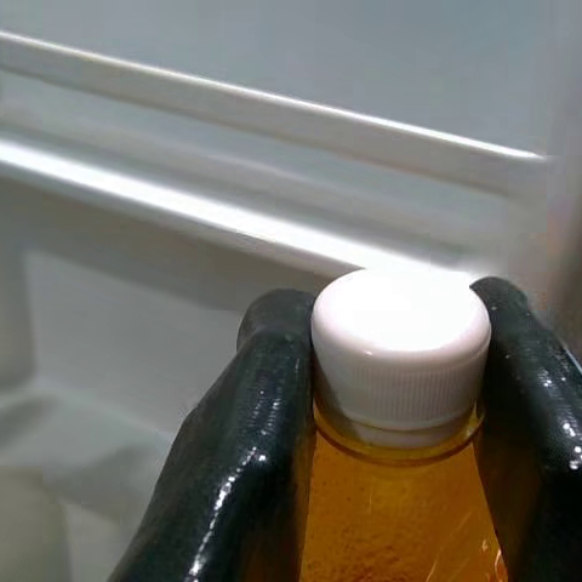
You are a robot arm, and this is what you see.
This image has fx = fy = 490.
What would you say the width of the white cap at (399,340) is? 1.0 inches
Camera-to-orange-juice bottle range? 3.2 inches
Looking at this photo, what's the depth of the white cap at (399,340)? 2.8 inches
